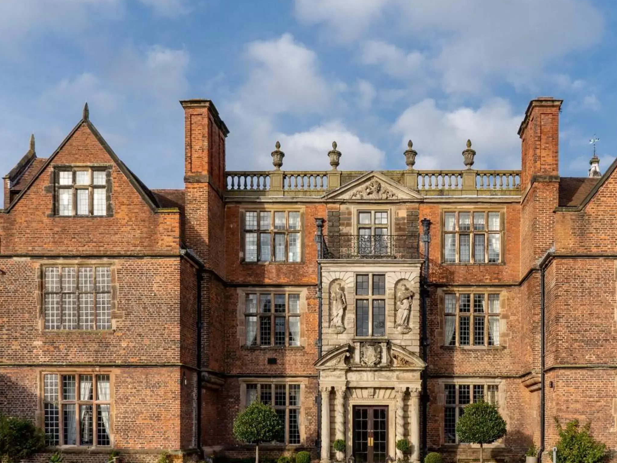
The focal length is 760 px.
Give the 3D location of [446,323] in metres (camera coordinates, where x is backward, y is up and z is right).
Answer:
(-26.46, -3.22, 4.83)

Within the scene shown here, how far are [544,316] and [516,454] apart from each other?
4.97 meters

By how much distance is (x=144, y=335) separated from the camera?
23.2m

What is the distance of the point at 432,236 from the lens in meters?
26.7

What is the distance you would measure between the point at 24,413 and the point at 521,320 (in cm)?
1615

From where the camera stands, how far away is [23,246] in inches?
948

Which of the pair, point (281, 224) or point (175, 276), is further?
point (281, 224)

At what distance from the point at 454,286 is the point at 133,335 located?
1087 cm

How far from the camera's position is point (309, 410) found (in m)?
26.4

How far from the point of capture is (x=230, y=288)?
27.2 metres

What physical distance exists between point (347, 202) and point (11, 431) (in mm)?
12789

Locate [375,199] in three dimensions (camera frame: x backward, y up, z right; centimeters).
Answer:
(-2689, 112, 235)

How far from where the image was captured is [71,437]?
2337 cm

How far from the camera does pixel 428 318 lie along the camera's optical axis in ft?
86.2

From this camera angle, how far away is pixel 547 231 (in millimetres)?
24270

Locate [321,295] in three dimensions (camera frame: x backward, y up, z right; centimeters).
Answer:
(-2557, -214, 43)

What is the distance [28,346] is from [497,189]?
53.4 ft

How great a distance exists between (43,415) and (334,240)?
1082 centimetres

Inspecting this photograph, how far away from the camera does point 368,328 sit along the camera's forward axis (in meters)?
25.2
